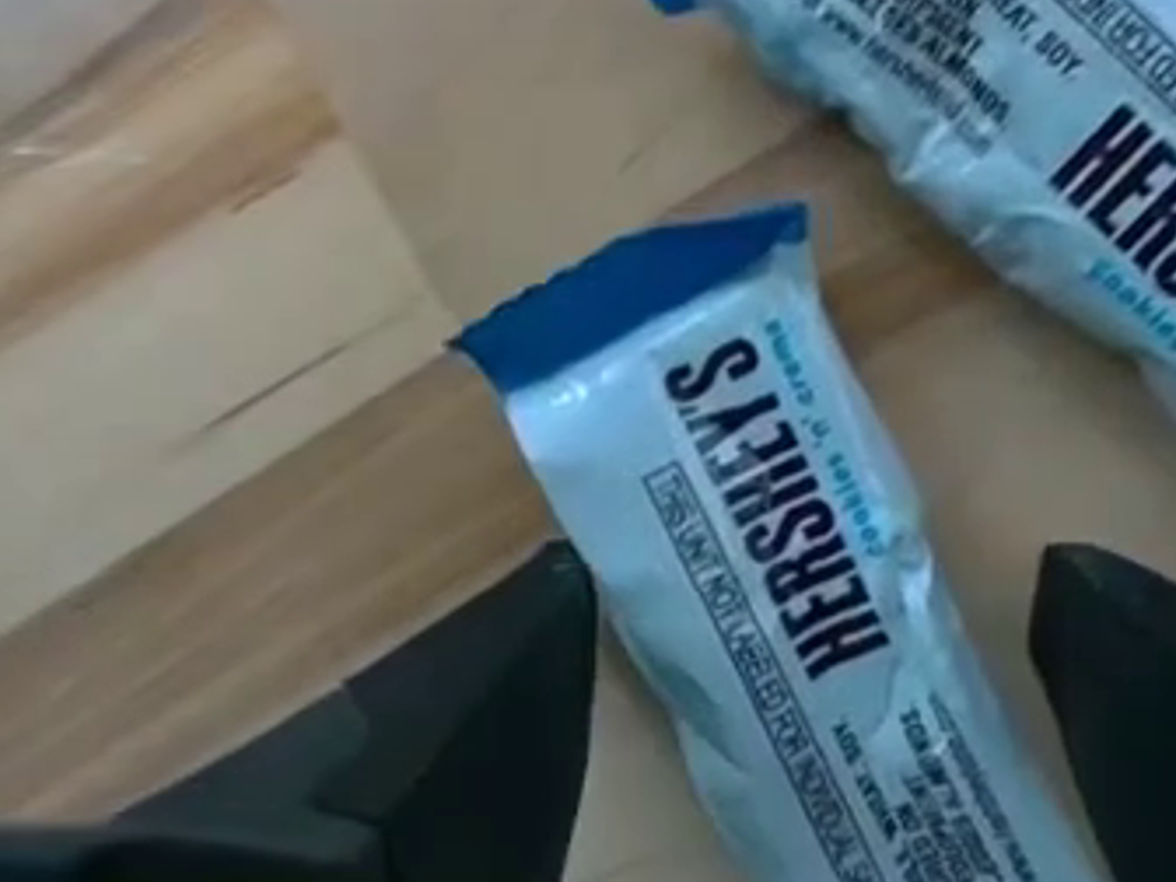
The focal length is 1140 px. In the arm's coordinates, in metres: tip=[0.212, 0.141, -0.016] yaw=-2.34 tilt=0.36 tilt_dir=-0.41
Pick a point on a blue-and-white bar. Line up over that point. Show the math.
Blue-and-white bar: at (817, 593)
Where the gripper would land: (828, 590)
Error right in the picture ~ -0.001 m
Error up in the picture ~ 0.002 m
Picture right, in the arm's axes = (cos(yaw), sin(yaw)) = (cos(-2.34), sin(-2.34)) = (-0.696, -0.718)
Picture up, in the arm's axes = (-sin(yaw), cos(yaw)) = (0.718, -0.696)
Move = error right * picture right + error up * picture up = -0.001 * (-0.696, -0.718) + 0.002 * (0.718, -0.696) = (0.002, -0.001) m
Target = tip + move = (0.212, 0.141) + (0.002, -0.001) = (0.214, 0.140) m
Length of the move = sqrt(0.002**2 + (-0.001)**2) = 0.002 m
Lined up before the move (within 0.02 m)? 0.002 < 0.02, so yes
